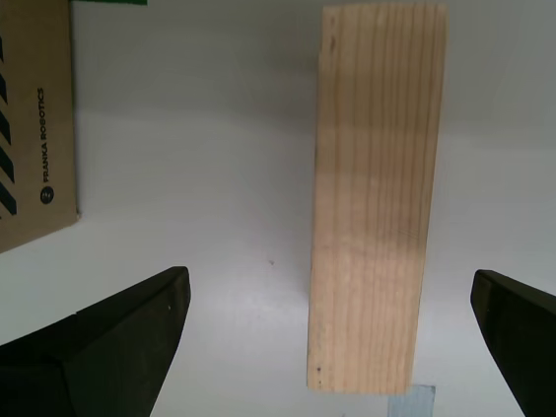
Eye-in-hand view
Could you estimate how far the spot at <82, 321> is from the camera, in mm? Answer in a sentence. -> Relative to the camera, the spot at <82, 321> sits at a depth of 72 millimeters.
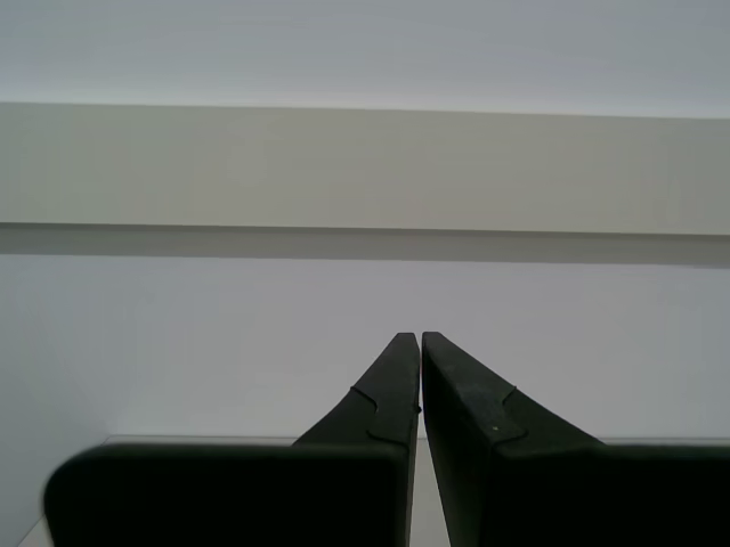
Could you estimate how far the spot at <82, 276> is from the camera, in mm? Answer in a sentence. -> Relative to the camera, the spot at <82, 276> sits at a depth of 512 millimeters.
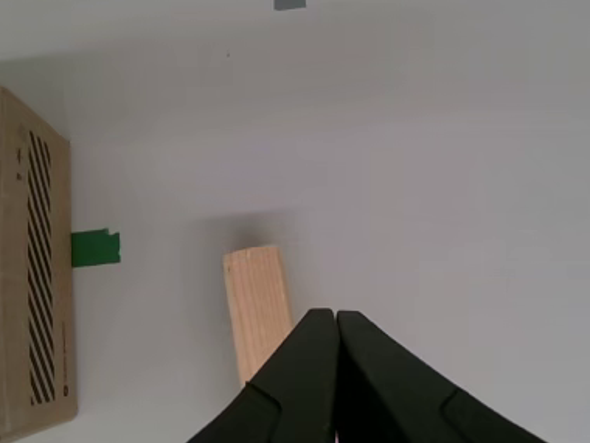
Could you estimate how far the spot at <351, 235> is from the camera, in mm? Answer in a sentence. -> Relative to the camera, the spot at <351, 235> sits at a depth of 436 millimeters.
